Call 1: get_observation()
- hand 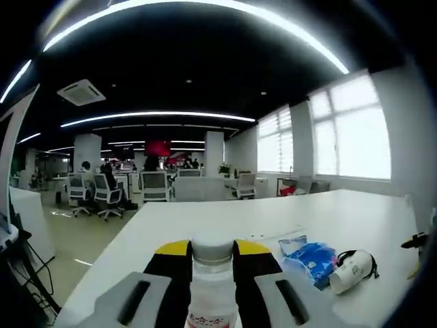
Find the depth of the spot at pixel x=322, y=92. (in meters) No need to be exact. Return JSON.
{"estimate_m": 2.0}

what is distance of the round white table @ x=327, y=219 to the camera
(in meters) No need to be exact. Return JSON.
{"estimate_m": 0.5}

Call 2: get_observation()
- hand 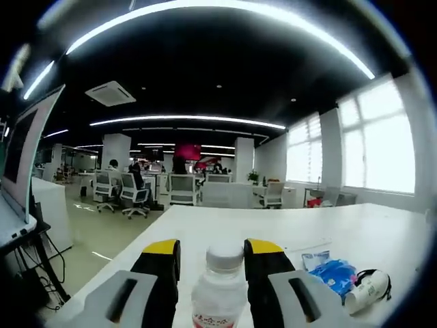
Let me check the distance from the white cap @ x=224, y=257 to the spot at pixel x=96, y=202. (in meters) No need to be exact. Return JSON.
{"estimate_m": 4.7}

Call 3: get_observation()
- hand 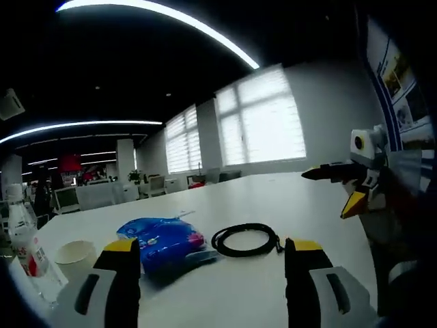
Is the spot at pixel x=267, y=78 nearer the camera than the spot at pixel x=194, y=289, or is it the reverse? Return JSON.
{"estimate": "spot at pixel x=194, y=289"}

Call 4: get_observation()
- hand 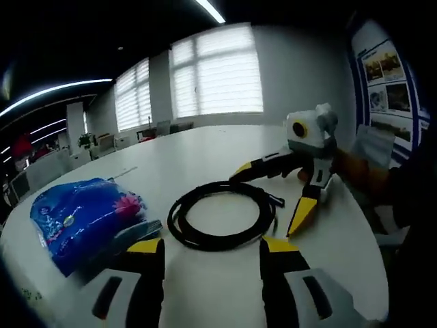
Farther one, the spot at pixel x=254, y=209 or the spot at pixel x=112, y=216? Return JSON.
{"estimate": "spot at pixel x=254, y=209"}

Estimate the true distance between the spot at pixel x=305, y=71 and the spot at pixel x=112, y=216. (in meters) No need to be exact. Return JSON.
{"estimate_m": 2.5}

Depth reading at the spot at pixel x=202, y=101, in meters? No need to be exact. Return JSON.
{"estimate_m": 2.4}

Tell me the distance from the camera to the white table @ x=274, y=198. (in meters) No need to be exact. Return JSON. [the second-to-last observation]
{"estimate_m": 0.6}

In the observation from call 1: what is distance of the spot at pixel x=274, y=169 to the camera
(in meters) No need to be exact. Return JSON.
{"estimate_m": 3.9}

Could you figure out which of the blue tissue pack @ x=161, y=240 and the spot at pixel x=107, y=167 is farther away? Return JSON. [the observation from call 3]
{"estimate": "spot at pixel x=107, y=167"}

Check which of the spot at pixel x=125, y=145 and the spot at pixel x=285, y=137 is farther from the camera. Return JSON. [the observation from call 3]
{"estimate": "spot at pixel x=125, y=145"}

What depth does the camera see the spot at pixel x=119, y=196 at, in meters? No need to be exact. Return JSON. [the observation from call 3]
{"estimate_m": 1.1}

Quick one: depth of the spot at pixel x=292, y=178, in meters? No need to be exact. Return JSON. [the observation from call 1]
{"estimate_m": 2.8}

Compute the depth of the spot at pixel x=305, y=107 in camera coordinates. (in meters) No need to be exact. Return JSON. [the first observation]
{"estimate_m": 2.5}

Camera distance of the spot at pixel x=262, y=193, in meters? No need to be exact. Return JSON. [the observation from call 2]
{"estimate_m": 3.3}

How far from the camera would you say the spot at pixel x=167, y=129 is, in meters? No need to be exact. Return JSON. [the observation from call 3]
{"estimate_m": 4.7}

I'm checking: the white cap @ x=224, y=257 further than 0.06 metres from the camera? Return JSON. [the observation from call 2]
{"estimate": true}

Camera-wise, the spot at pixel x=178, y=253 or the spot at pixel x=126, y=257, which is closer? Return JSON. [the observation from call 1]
{"estimate": "spot at pixel x=178, y=253"}

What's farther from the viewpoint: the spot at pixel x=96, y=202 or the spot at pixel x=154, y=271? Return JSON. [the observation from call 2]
{"estimate": "spot at pixel x=96, y=202"}

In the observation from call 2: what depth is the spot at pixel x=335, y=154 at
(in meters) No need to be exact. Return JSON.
{"estimate_m": 2.2}

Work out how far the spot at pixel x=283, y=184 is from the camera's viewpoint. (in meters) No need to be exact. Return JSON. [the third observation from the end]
{"estimate_m": 3.1}

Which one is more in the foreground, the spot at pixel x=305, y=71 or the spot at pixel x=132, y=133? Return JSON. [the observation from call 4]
{"estimate": "spot at pixel x=305, y=71"}

